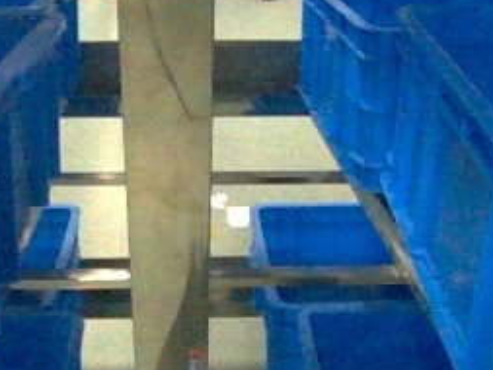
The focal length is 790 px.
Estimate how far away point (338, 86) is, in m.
0.86
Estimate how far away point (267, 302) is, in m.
1.06
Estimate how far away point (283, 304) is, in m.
1.02
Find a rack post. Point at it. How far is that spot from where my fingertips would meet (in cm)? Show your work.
Where the fingertips would meet: at (280, 309), depth ~ 10.0 cm
Rack post: at (164, 133), depth ~ 32.9 cm
Ahead = object depth - fingertip depth = 32.9 - 10.0 = 22.9 cm
Right of the fingertips ~ -2.8 cm
Down from the fingertips ~ -2.2 cm
Straight-line distance = sqrt(ahead**2 + right**2 + down**2) = sqrt(22.9**2 + (-2.8)**2 + (-2.2)**2) = 23.2 cm
